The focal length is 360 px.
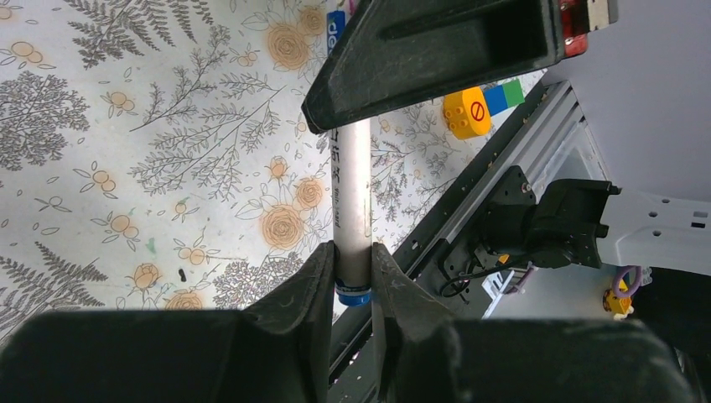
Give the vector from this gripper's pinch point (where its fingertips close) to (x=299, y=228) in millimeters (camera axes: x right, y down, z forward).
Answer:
(-53, 4, 196)

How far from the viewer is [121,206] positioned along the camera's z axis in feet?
0.89

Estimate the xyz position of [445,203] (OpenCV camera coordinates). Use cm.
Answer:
(11.2, -0.2, 45.5)

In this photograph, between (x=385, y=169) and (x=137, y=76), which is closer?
(x=137, y=76)

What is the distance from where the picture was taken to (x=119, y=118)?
0.27 metres

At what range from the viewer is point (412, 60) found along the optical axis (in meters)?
0.12

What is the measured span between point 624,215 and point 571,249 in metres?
0.06

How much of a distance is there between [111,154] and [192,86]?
8.2cm

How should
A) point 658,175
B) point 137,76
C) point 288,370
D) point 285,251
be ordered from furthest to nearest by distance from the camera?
point 658,175 → point 285,251 → point 137,76 → point 288,370

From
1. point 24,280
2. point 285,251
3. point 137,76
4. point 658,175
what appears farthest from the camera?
point 658,175

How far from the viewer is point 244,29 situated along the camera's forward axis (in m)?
0.32

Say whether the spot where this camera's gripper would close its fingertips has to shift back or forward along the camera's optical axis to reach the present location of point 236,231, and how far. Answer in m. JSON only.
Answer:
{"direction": "forward", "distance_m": 0.165}

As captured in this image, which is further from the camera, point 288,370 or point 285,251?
point 285,251

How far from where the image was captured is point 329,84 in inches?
4.61

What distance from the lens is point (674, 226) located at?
0.30 meters

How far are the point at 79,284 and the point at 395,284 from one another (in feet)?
0.87

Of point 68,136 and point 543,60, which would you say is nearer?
point 543,60

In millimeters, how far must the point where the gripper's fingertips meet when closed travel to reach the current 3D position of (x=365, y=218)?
21

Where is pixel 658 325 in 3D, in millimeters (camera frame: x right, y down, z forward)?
(514, 204, 608)

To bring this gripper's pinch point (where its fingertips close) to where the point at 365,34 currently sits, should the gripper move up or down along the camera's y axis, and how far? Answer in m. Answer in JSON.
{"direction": "up", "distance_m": 0.073}

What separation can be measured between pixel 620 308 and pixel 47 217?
0.80 meters

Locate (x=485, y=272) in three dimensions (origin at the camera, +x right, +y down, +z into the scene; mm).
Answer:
(162, 85, 455)

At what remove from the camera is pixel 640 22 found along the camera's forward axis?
490 millimetres

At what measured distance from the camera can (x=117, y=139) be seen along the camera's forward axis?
27.1cm

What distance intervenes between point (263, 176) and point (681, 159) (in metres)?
0.65

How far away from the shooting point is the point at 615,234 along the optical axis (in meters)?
0.32

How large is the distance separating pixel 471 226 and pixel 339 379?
0.780 feet
